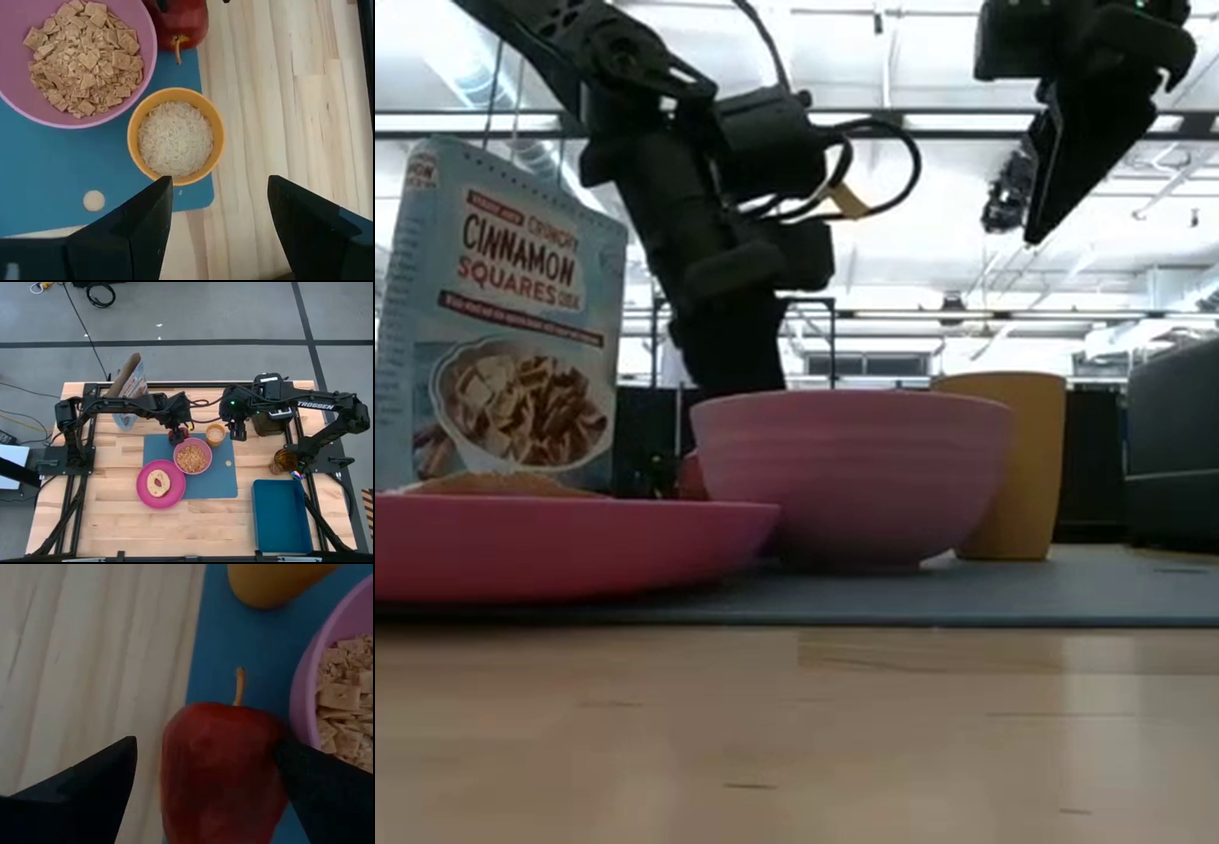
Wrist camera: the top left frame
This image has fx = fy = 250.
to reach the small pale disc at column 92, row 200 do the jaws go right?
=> no
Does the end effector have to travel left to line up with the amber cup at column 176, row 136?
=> yes
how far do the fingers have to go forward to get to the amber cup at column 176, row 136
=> Approximately 12 centimetres.
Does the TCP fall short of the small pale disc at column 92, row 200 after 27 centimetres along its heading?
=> no
